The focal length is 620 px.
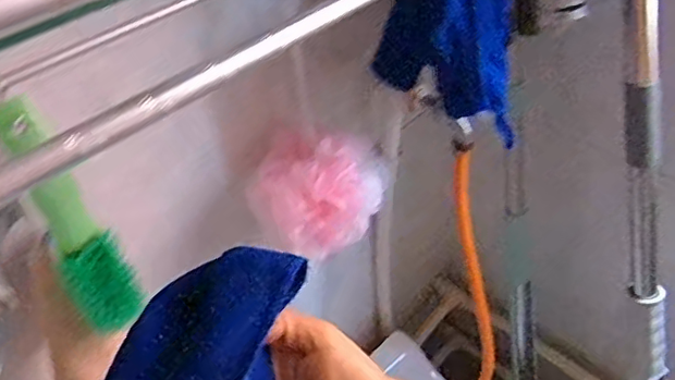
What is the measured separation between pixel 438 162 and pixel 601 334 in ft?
1.136

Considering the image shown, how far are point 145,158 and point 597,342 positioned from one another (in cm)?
72.7

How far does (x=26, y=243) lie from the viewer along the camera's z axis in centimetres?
44.2

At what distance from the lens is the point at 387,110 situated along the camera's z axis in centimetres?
76.2

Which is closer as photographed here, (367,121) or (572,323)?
(367,121)

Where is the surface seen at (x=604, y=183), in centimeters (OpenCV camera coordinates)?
(32.6, -1.0, 75.6)

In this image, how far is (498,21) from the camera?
1.768ft

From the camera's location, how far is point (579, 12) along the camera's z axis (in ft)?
1.956

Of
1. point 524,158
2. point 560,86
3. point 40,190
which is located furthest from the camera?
point 524,158

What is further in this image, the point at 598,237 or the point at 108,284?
the point at 598,237

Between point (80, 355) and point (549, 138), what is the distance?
564mm

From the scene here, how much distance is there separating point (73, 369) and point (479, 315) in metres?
0.527

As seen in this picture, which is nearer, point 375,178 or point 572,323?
point 375,178

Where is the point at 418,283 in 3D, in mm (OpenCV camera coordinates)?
(132, 149, 1020)

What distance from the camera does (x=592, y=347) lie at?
0.953m

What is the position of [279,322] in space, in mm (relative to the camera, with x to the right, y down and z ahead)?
(-32, 73, 354)

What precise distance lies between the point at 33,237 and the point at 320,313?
1.698 ft

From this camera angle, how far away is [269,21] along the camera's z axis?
52.7cm

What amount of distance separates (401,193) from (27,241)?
638mm

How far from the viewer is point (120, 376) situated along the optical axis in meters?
0.326

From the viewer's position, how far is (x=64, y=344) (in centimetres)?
48.8

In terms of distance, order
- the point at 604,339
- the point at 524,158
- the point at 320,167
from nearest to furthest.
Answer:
the point at 320,167
the point at 524,158
the point at 604,339

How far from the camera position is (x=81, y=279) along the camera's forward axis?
1.452 feet
